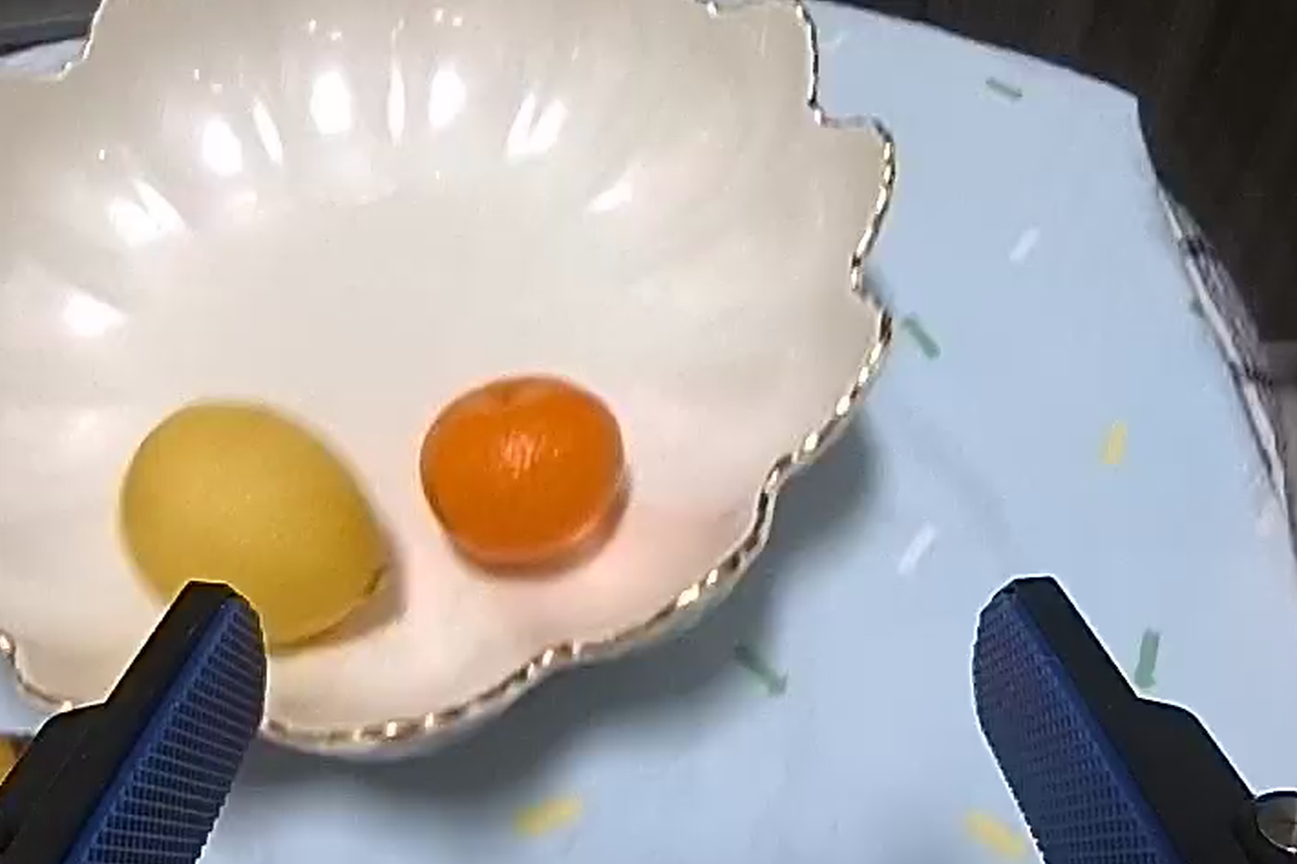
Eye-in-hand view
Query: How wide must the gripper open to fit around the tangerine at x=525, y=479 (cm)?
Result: roughly 4.6 cm
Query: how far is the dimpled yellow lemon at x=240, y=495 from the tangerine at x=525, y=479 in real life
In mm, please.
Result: roughly 62 mm
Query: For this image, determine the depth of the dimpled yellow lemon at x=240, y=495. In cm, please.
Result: roughly 22.6 cm
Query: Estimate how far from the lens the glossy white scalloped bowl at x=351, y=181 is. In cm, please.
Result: roughly 36.0 cm
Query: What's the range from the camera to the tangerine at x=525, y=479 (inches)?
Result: roughly 9.6 in
